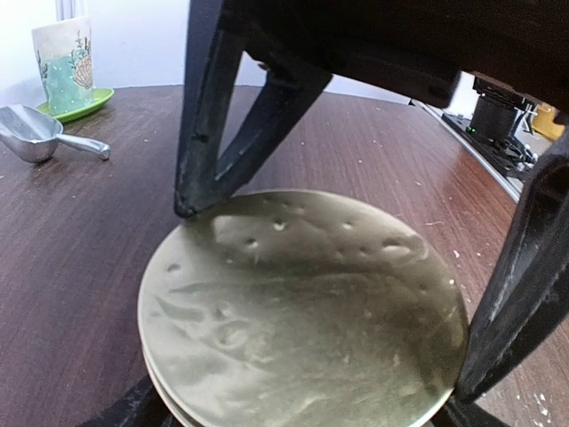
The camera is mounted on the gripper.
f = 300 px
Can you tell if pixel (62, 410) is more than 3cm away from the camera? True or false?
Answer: True.
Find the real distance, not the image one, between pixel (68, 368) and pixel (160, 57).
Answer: About 57cm.
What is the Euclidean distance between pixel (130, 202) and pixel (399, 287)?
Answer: About 19cm.
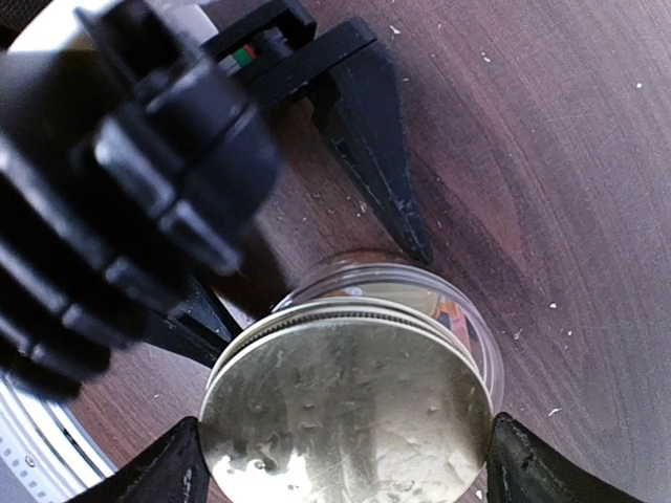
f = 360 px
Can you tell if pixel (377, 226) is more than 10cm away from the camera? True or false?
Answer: True.
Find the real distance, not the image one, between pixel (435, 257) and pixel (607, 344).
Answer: About 13cm.
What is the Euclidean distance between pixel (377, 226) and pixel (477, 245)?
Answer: About 5cm.
